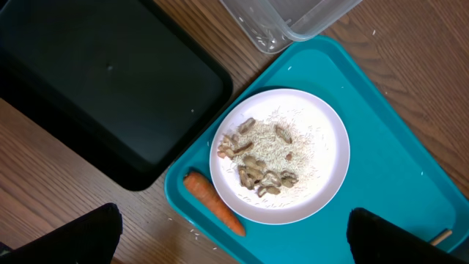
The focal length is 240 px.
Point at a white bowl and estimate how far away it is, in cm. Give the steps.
Pixel: (287, 101)
Edges: (229, 207), (330, 106)
Apparent span = sqrt((330 - 229)^2 + (207 - 106)^2) = 143 px
Actual span ≈ 18.8 cm
Distance from the camera = focal length * actual span / apparent span = 240 * 18.8 / 143 = 31.6 cm
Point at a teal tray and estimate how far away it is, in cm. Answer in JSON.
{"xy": [398, 184], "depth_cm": 35.6}
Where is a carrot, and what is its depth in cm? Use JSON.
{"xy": [198, 184], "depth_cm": 30.2}
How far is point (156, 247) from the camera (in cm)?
34.8
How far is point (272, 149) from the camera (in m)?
0.31
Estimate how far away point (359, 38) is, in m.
0.31
